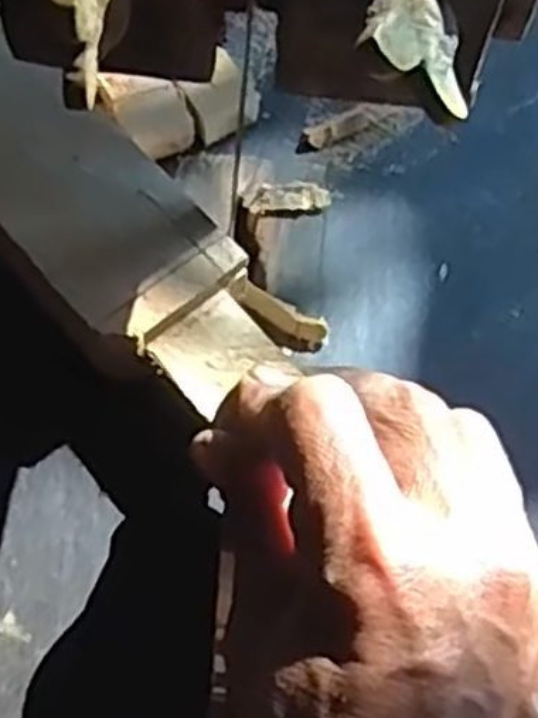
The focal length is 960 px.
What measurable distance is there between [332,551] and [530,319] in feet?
0.466

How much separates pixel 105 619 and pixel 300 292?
4.67 inches

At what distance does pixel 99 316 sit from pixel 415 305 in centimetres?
10.7

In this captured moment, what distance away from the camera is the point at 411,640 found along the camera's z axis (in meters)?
0.199

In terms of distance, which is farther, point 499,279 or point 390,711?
point 499,279

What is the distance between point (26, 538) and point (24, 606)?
0.019m

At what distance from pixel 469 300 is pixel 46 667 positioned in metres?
0.172

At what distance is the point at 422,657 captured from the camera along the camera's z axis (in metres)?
0.199

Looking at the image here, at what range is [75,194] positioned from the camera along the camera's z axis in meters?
0.287

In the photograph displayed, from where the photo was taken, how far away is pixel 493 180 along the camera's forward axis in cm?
33.7

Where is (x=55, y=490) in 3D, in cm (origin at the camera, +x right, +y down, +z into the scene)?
(-6.3, 3.9, 28.1)

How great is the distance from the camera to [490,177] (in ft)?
1.108

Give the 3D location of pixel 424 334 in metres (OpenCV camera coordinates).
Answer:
(0.050, -0.008, 0.310)

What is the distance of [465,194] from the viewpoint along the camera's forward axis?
1.097 ft

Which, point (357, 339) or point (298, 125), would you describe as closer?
point (357, 339)

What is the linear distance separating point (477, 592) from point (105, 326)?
0.404ft

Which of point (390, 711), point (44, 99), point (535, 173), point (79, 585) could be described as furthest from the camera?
point (535, 173)

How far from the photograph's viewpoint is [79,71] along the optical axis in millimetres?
166

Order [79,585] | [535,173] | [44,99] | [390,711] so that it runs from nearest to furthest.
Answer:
[390,711] → [79,585] → [44,99] → [535,173]

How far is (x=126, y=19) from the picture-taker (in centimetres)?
17.4

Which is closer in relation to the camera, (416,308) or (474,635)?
(474,635)

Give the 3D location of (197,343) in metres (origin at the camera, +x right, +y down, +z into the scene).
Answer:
(-0.021, -0.005, 0.277)

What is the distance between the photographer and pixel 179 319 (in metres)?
0.275
